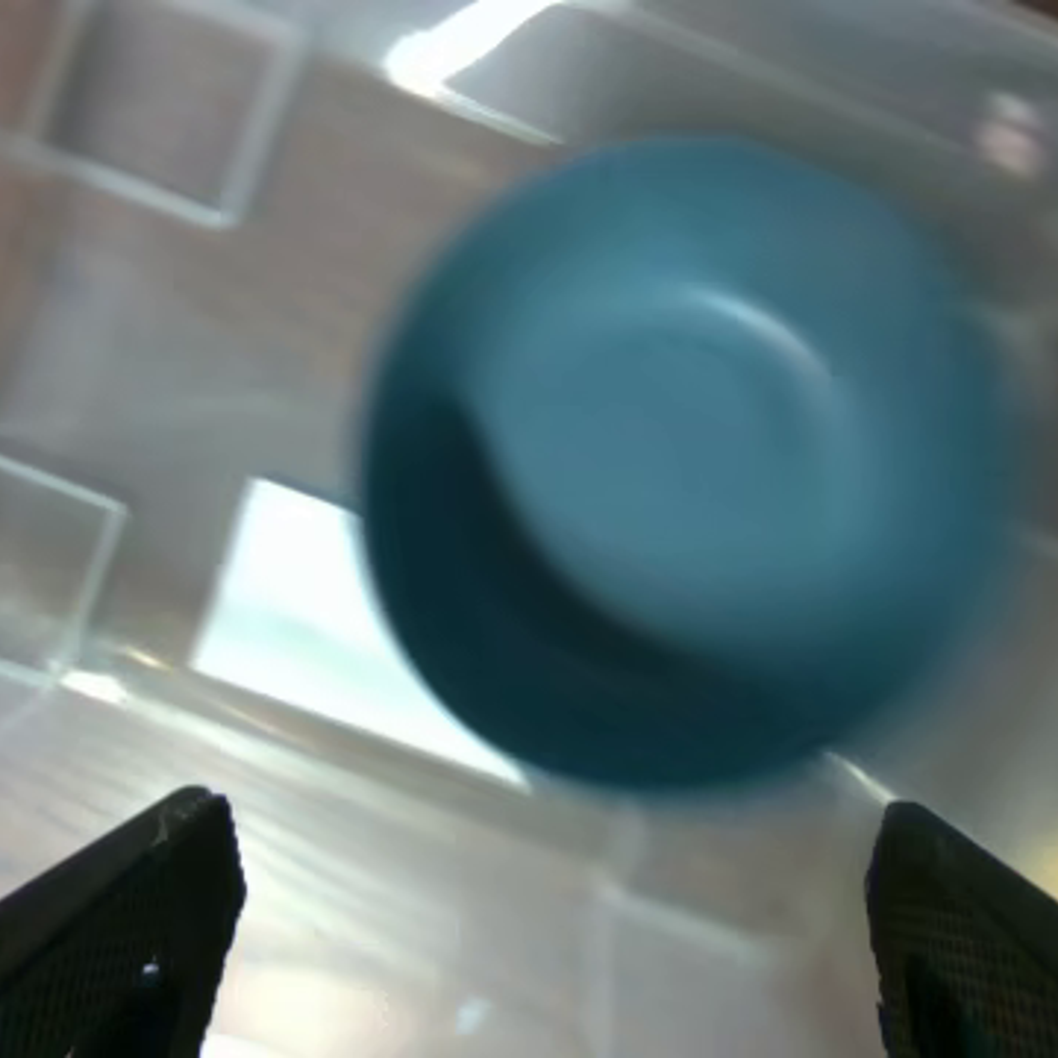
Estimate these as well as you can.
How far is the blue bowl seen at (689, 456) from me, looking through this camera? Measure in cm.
Maybe 29.9cm.
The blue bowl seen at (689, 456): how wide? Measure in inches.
Probably around 6.8in.
